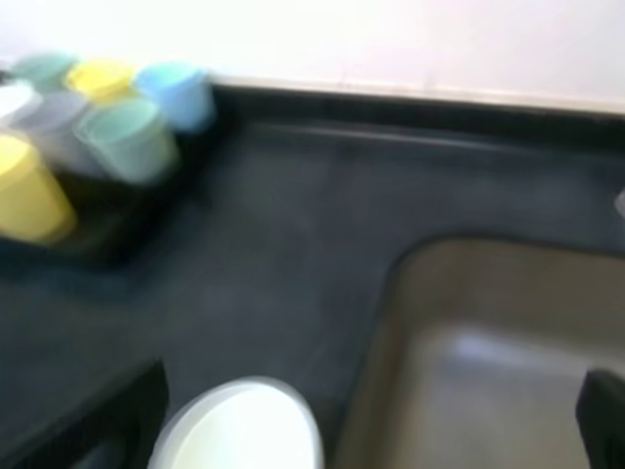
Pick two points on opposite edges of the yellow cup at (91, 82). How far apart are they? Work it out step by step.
Real size ≈ 7.1 cm
Edges: (65, 82), (130, 82)
Apparent size = 130 − 65 = 65 px
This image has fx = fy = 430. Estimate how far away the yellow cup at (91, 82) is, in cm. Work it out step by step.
Distance from the camera = focal length × real size / apparent size = 430 × 7.1 / 65 = 47.0 cm
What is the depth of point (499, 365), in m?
0.327
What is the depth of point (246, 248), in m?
0.397
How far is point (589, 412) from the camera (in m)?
0.092
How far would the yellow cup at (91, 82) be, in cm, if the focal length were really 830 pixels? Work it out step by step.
Distance from the camera = focal length × real size / apparent size = 830 × 7.1 / 65 = 90.7 cm
